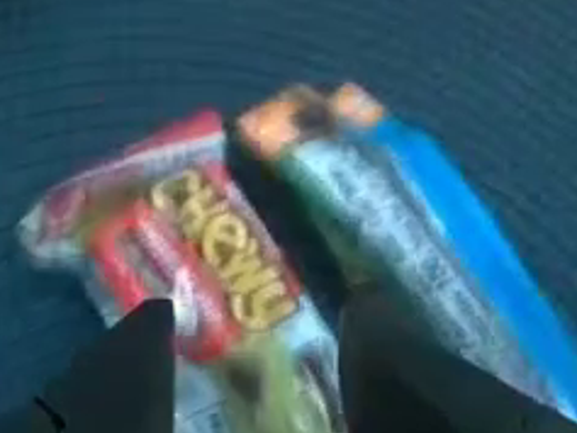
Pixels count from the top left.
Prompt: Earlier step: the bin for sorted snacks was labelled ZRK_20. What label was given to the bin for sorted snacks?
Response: The bin for sorted snacks was labelled ZRK_20.

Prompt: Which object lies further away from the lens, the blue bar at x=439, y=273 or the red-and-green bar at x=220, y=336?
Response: The blue bar.

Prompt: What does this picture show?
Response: It is a blurry close-up of a pair of packaged snacks on a dark blue surface, with a gripper at the bottom edge.

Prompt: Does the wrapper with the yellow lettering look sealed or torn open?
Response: It looks sealed.

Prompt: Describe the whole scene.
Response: Two wrapped snack bars lie next to each other on a dark blue surface. The left wrapper is red, green and white with yellow lettering, and the right one is blue, green and silver with orange at one end. Two dark gripper fingers reach in from the bottom of the view.

